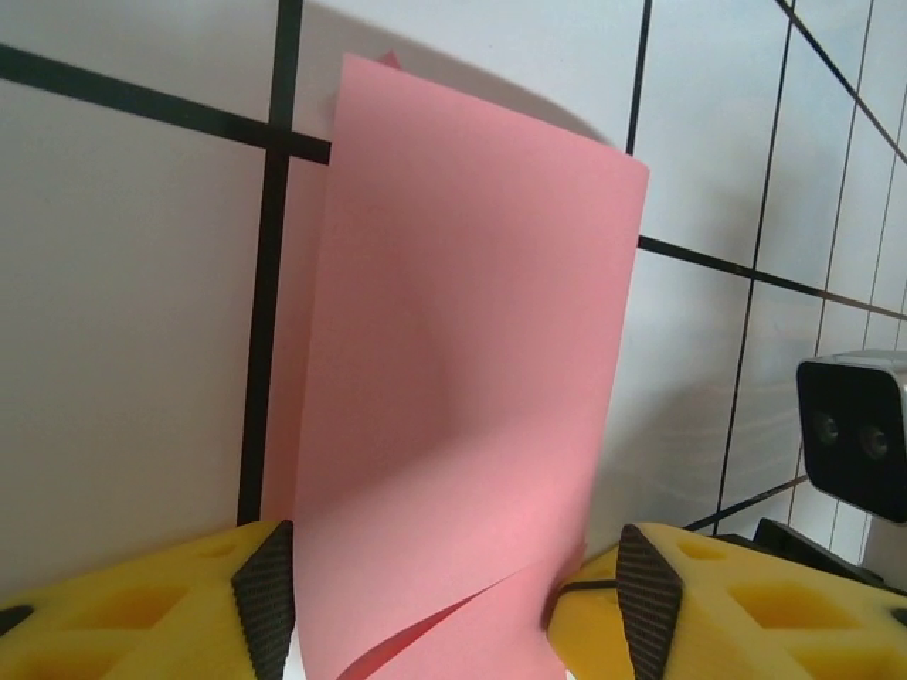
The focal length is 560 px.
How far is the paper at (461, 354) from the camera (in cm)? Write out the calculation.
True span ≈ 11.1 cm
Opposite edges: (420, 643), (497, 106)
Span in pixels = √((497 - 420)² + (643 - 106)²) = 542 px
Distance = focal length × true span / span in pixels = 560 × 11.1 / 542 = 11.5 cm
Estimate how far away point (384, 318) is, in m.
0.10
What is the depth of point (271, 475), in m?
0.10
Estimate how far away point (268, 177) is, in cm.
8.8
